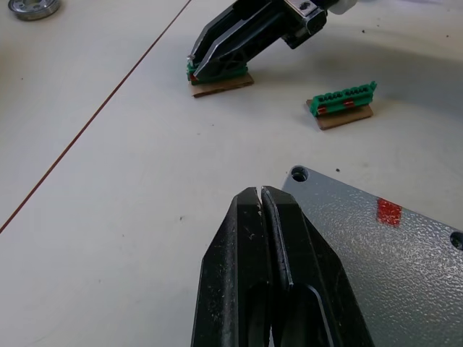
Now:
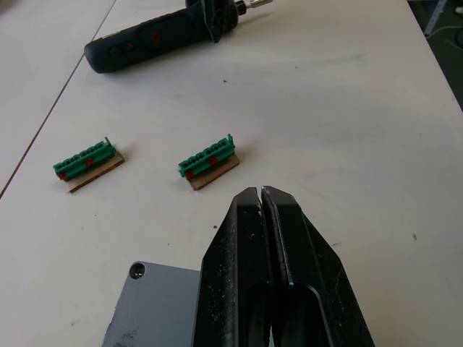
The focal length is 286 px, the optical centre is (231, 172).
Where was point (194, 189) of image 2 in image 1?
[321, 128]
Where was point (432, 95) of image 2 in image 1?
out of view
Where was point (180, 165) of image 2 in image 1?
[316, 98]
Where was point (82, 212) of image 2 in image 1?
[203, 118]
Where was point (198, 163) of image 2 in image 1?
[335, 102]
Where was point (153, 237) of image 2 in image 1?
[274, 161]
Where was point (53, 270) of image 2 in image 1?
[171, 162]
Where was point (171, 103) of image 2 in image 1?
hidden
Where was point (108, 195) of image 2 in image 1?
[231, 110]
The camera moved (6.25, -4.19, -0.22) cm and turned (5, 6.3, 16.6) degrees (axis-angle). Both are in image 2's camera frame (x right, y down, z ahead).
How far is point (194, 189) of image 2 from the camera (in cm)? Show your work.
In image 1: (321, 128)
Lens distortion: small
Corrected for the turn = (321, 128) rotated by (-5, -6.3, -16.6) degrees = (275, 135)
Disparity in x = 275 − 194 = 81 px
Pixels from centre = 275 − 231 = 44 px
Depth = (focal length × move right − pixels from centre × move ahead) ÷ disparity = (286 × 6.25 − 44 × (-0.22)) ÷ 81 = (1787.5 − (-9.68)) ÷ 81 = 1797.18 ÷ 81 = 22.2 cm
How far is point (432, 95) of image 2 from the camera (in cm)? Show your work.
In image 1: out of view, so can't triangulate
Depth by eye ≈ 26.1 cm
